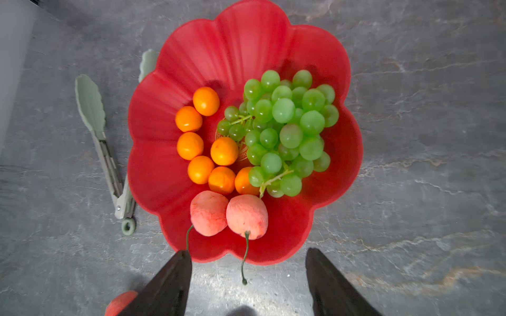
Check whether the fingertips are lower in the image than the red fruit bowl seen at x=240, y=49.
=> Yes.
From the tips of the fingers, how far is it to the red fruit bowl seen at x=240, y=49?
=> The gap is 20.6 centimetres.
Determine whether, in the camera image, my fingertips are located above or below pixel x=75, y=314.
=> The fingertips appear above pixel x=75, y=314 in the camera image.
